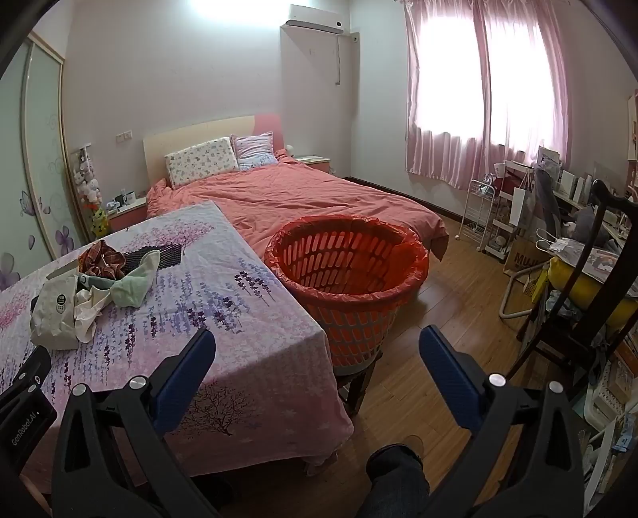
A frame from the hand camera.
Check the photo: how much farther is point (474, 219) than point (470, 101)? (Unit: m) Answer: The distance from the camera to point (474, 219) exceeds that to point (470, 101) by 0.46 meters.
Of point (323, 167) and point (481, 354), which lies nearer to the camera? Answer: Comparing point (323, 167) with point (481, 354), the nearer to the camera is point (481, 354).
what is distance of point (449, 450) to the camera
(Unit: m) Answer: The estimated depth of point (449, 450) from the camera is 0.59 meters.
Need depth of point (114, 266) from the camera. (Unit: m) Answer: In camera coordinates, point (114, 266) has a depth of 0.30 meters.
